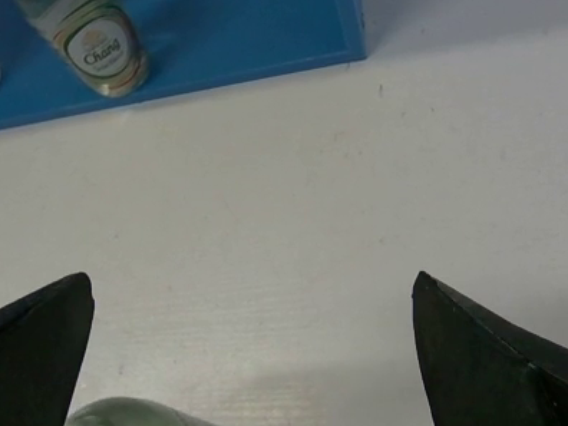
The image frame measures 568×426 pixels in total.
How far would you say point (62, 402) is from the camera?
128 mm

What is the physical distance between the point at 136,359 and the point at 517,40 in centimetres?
34.3

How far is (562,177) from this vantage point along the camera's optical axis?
348mm

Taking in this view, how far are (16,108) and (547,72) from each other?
438 mm

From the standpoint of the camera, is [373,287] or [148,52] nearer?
[373,287]

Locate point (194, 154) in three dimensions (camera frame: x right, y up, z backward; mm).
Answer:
(-70, 45, -438)

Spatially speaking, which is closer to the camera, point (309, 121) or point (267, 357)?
point (267, 357)

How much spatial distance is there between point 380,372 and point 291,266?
89mm

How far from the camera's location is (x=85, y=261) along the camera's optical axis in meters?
0.42

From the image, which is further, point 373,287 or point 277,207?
point 277,207

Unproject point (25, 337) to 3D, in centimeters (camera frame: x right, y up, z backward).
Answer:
(-5.1, -2.5, -10.9)

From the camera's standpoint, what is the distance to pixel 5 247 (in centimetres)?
44.9

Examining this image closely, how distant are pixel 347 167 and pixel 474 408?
0.977 ft

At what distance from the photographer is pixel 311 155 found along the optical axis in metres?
0.41

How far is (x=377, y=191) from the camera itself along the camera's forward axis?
1.243 ft

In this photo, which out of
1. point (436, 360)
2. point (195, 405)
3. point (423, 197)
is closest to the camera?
point (436, 360)

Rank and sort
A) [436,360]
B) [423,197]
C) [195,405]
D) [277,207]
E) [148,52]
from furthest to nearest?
1. [148,52]
2. [277,207]
3. [423,197]
4. [195,405]
5. [436,360]

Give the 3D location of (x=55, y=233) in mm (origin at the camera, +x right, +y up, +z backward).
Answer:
(-181, -16, -440)

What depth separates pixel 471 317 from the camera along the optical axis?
0.362ft

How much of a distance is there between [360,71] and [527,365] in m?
0.37

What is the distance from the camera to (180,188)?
16.75 inches

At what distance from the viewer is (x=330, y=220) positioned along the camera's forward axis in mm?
379

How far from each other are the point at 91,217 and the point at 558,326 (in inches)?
13.10
